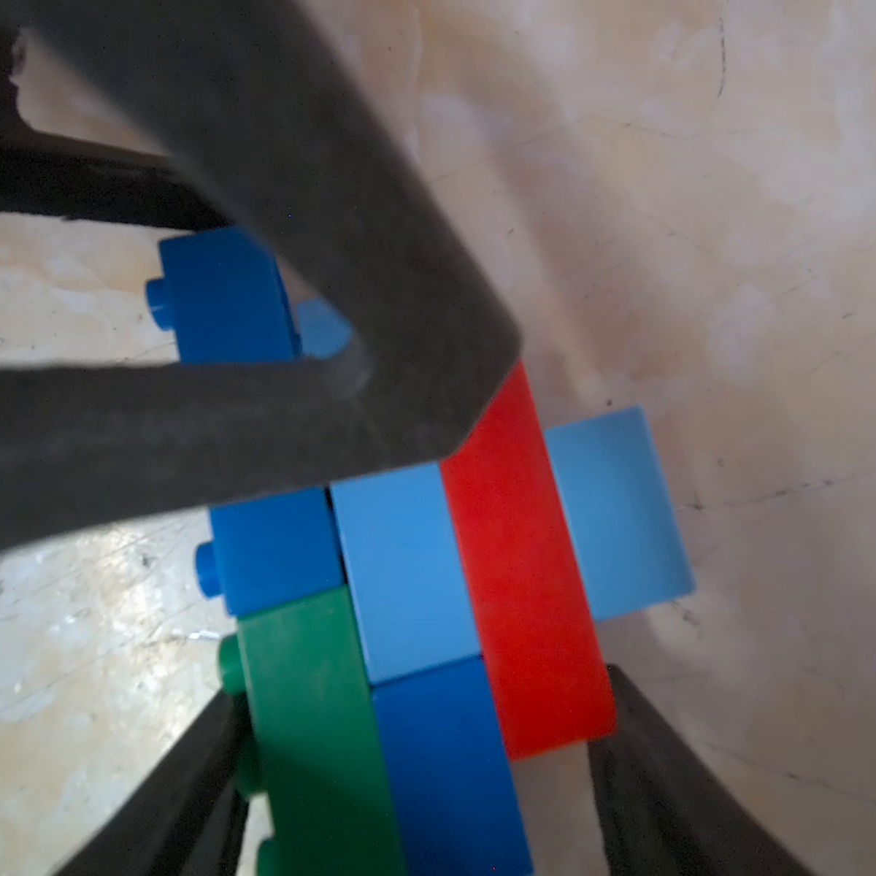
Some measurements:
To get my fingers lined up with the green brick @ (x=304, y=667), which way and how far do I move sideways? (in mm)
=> left: 19
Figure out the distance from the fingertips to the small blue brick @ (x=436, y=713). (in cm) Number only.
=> 1.8
